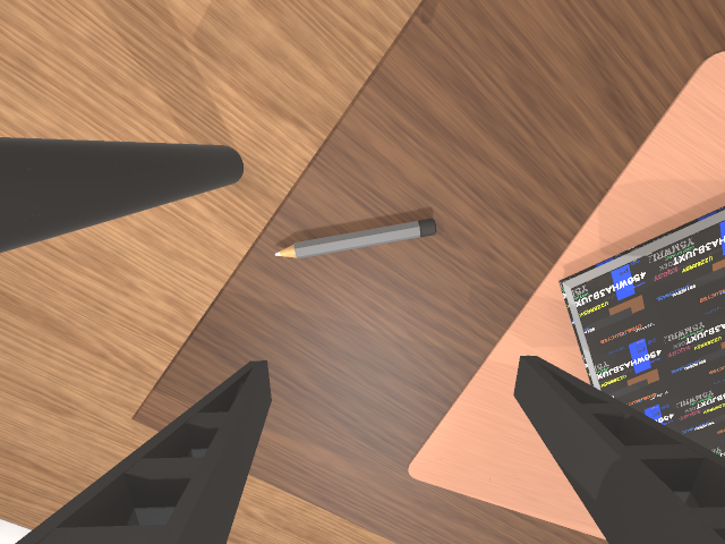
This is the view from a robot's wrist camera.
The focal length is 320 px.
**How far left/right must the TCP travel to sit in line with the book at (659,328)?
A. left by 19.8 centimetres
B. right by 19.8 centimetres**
B. right by 19.8 centimetres

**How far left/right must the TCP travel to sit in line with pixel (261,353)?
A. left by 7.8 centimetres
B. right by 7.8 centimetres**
A. left by 7.8 centimetres

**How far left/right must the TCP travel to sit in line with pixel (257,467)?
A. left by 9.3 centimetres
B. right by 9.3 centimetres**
A. left by 9.3 centimetres

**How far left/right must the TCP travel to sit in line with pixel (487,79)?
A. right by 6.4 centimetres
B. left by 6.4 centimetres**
A. right by 6.4 centimetres

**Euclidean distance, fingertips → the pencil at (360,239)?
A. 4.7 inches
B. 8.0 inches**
A. 4.7 inches

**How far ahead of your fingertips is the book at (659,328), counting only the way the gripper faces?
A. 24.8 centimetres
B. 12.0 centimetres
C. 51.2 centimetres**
B. 12.0 centimetres

